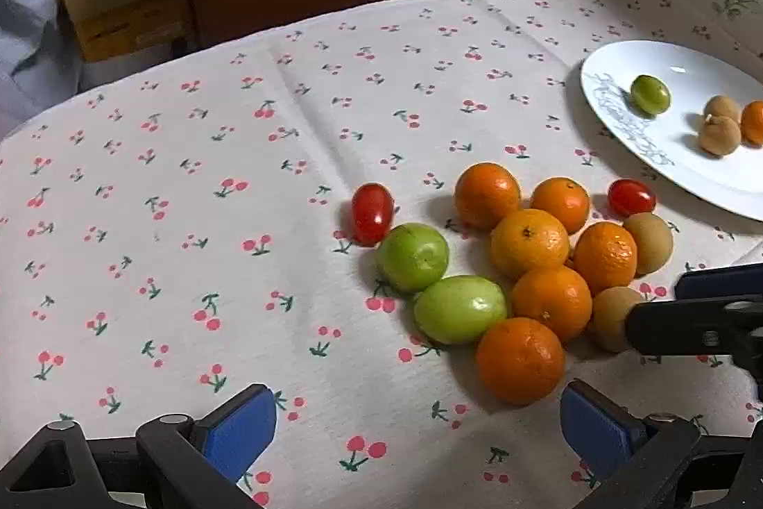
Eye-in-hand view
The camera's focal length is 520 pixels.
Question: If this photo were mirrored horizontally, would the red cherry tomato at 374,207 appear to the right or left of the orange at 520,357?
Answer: right

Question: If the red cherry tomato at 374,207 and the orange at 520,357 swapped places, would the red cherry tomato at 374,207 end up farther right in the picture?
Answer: yes

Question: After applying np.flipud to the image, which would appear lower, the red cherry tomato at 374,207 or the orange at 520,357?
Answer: the red cherry tomato

